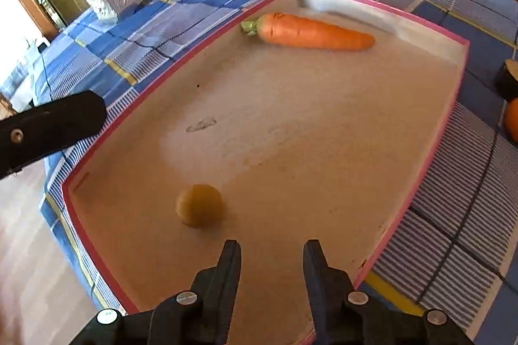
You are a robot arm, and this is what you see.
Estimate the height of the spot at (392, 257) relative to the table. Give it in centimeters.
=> 0.0
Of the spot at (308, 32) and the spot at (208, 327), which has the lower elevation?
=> spot at (308, 32)
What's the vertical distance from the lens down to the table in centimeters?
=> 14.2
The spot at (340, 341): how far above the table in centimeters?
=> 6.4
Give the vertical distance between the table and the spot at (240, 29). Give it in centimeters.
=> 2.5
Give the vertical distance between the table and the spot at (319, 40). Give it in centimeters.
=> 1.9
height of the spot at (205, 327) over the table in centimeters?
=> 7.1
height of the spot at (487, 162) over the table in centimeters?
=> 0.0
